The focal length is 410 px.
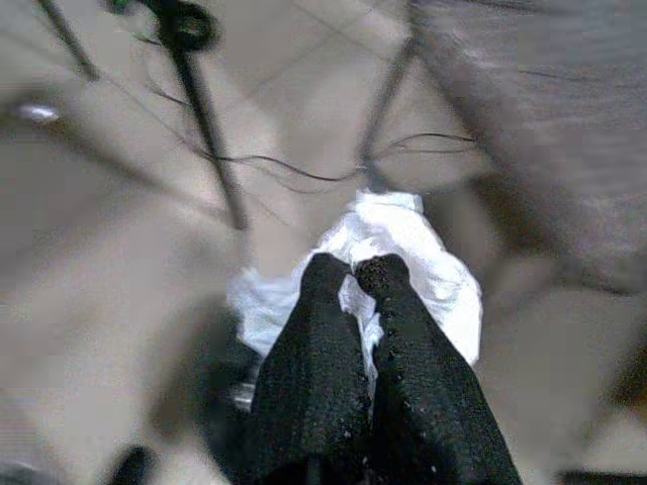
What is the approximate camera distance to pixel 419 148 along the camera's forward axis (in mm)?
899

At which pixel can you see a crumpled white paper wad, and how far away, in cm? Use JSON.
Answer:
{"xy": [437, 278], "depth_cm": 10.9}

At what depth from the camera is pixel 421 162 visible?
0.883m

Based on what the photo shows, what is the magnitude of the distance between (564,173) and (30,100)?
3.480ft

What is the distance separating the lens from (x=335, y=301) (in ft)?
0.241

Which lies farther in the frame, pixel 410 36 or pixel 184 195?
pixel 184 195

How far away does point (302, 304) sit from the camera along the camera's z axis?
0.241 ft

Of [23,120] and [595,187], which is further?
[23,120]

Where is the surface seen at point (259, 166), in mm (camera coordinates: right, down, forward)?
(-136, -151, 862)

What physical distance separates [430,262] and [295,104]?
2.917ft

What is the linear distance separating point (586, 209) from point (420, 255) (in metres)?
0.328

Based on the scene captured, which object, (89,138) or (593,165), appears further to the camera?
(89,138)

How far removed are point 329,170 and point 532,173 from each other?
511 millimetres

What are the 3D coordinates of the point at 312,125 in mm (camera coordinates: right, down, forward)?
(-25, -249, 908)

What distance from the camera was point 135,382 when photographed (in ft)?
2.189

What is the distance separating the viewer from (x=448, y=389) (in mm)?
60

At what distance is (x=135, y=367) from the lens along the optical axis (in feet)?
2.227

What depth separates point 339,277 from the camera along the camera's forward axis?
3.30 inches
